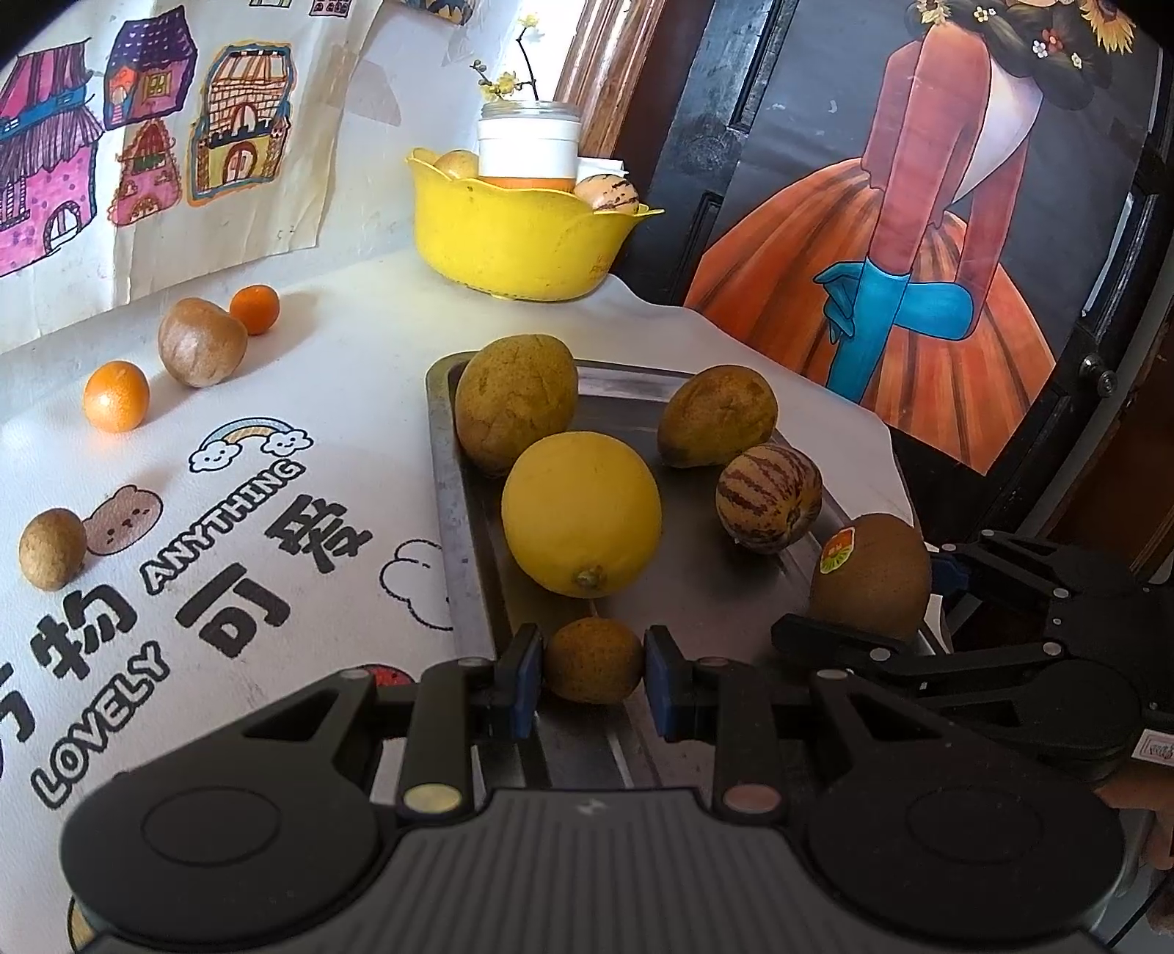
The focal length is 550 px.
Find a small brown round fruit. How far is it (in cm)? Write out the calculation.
Location: (593, 660)
Opposite edges: (594, 616), (594, 704)
Apparent size = 704 - 616 = 88 px
Real size ~ 2.4 cm
Depth = focal length * real size / apparent size = 550 * 2.4 / 88 = 15.0 cm
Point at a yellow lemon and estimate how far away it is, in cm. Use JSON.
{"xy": [580, 511], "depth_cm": 17.1}
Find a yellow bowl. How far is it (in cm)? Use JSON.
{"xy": [514, 234], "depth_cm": 35.2}
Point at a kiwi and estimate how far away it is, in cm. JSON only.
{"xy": [870, 588], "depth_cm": 17.7}
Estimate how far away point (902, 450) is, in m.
0.79
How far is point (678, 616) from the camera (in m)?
0.21
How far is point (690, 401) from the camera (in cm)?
27.2
